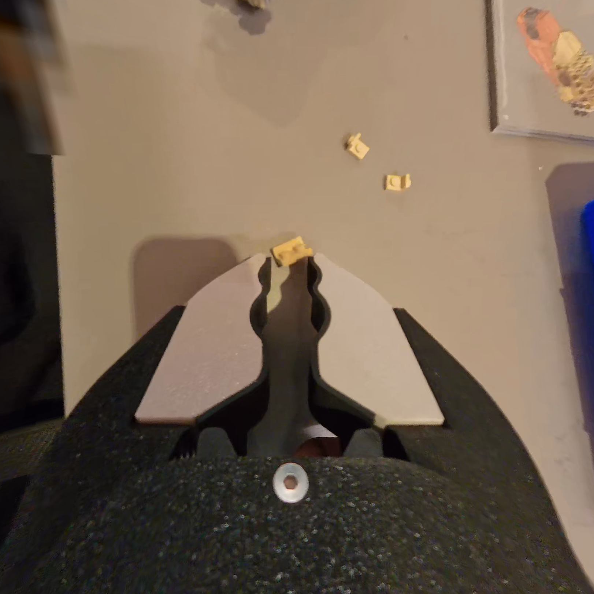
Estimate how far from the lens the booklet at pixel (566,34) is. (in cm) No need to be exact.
The booklet at pixel (566,34) sits about 18 cm away.
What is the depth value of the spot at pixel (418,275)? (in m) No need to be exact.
Roughly 0.16 m from the viewpoint.
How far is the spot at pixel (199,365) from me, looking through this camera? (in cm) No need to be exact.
I'd say 8 cm.
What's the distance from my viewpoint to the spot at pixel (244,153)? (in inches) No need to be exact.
6 in, roughly.
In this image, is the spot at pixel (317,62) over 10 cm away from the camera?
yes
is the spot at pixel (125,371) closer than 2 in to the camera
no
